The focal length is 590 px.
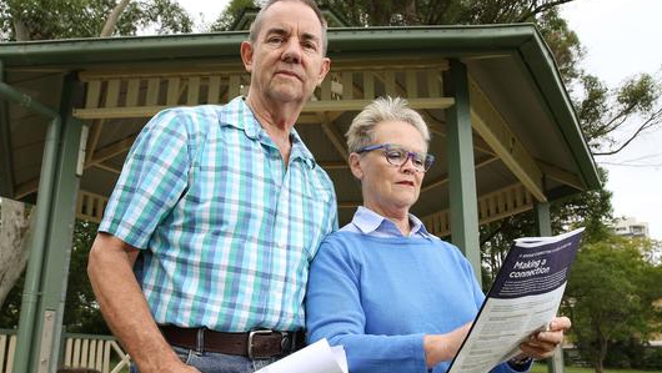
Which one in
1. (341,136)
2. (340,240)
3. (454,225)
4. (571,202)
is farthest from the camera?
(571,202)

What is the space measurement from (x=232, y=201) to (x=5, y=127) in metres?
5.26

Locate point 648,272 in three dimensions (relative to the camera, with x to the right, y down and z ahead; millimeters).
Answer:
(19140, 5186, 35581)

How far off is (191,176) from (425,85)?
413 cm

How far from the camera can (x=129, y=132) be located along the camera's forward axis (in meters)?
6.67

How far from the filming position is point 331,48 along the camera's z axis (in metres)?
4.40

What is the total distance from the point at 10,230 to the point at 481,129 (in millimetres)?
12103

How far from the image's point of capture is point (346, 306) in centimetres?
158

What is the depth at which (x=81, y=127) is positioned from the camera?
16.6ft

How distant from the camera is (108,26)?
49.1 ft

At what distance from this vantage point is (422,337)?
1.47 metres

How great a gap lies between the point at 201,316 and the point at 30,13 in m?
13.4

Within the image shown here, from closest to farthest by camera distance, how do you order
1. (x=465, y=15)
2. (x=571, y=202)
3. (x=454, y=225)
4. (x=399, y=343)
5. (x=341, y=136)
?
(x=399, y=343) < (x=454, y=225) < (x=341, y=136) < (x=465, y=15) < (x=571, y=202)

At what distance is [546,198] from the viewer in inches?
303

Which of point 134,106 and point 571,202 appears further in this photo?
point 571,202

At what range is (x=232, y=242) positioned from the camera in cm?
151

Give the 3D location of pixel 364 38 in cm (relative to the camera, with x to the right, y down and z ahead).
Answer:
(24, -109, 429)

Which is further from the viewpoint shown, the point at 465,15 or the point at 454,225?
the point at 465,15

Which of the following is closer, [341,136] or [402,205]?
[402,205]

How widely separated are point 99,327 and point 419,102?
1072 inches

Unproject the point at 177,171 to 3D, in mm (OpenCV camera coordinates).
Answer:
(-387, -38, 1484)

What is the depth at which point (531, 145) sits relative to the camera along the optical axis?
685cm

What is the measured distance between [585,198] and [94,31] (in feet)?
43.4
